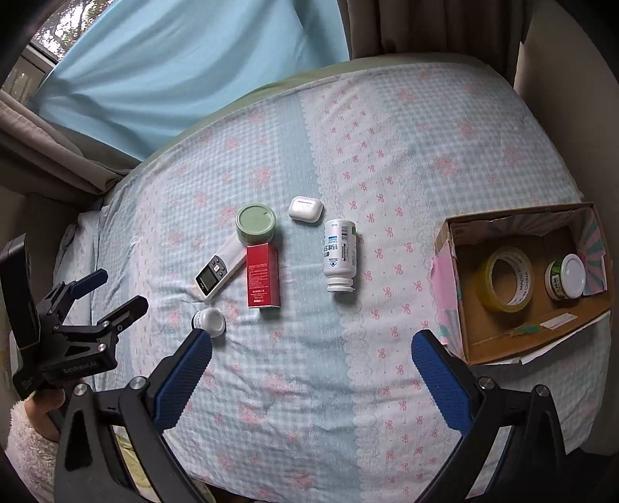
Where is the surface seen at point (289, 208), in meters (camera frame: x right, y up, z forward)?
(-0.035, 0.097, 0.406)

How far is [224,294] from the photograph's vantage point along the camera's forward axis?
16.87 inches

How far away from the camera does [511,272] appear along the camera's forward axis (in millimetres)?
269

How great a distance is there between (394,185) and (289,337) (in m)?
0.305

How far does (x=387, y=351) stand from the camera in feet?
1.048

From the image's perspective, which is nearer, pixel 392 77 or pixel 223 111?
pixel 392 77

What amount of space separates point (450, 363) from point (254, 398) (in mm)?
382

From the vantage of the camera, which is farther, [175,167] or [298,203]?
[175,167]

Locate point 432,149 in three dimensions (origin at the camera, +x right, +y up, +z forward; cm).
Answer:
(22.1, 20.8, 35.5)

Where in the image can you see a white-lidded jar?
[567,276]

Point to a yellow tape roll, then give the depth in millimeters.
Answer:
(503, 278), 272 millimeters

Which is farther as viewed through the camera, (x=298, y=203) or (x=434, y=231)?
(x=298, y=203)

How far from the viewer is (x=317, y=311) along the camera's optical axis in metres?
0.368

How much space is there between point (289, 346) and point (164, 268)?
0.361 m

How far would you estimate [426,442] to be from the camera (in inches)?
10.19

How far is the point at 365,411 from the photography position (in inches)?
12.05

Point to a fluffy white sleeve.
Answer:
[27,445]

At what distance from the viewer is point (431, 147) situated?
0.356 meters

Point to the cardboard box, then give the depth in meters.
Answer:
(464, 333), 0.211 meters

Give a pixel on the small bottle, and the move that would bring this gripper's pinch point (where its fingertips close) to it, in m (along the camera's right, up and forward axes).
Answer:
[209, 319], offset (-0.180, -0.062, 0.261)

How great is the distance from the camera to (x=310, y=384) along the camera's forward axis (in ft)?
1.126

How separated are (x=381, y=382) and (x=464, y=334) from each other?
0.501 feet
